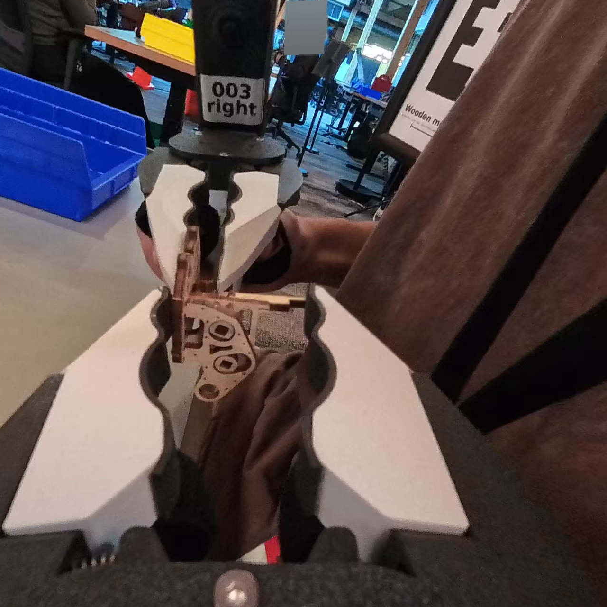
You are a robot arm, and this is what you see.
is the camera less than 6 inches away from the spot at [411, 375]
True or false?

True

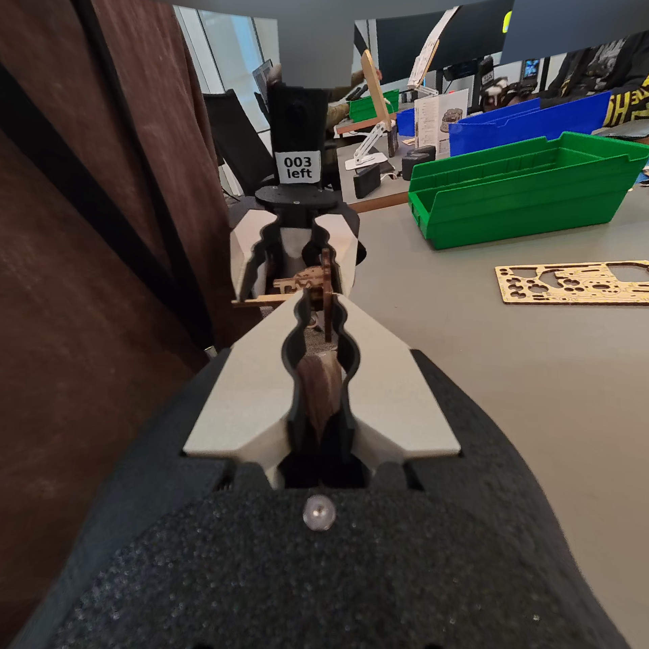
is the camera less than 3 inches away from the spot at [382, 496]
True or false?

True

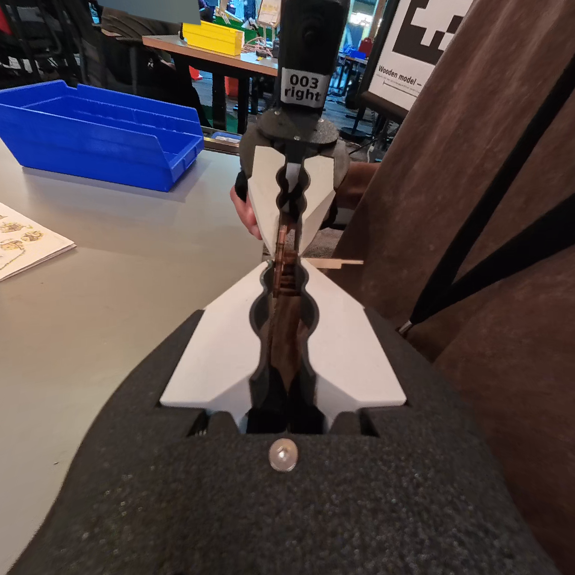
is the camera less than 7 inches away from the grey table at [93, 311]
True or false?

False

